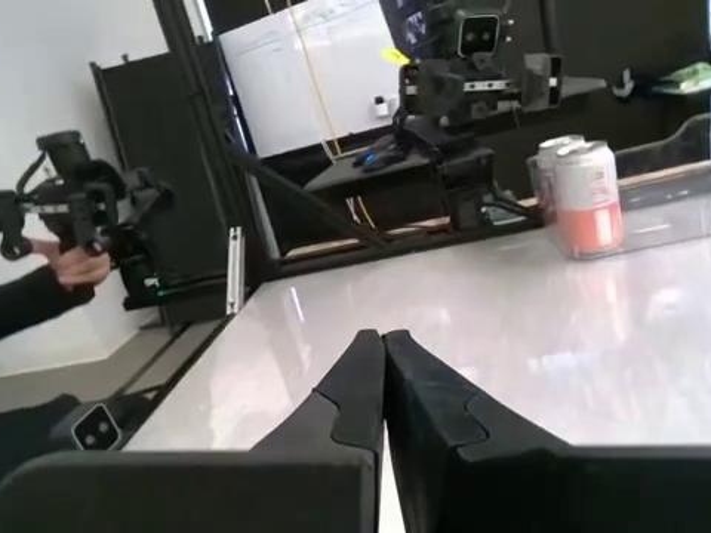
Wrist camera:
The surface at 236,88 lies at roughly 3.08 m from the camera.
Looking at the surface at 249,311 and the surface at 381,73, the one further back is the surface at 381,73.
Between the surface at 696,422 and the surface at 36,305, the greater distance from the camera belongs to the surface at 36,305.
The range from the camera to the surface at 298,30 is 2.87 m.
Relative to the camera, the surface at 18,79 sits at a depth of 2.49 m.
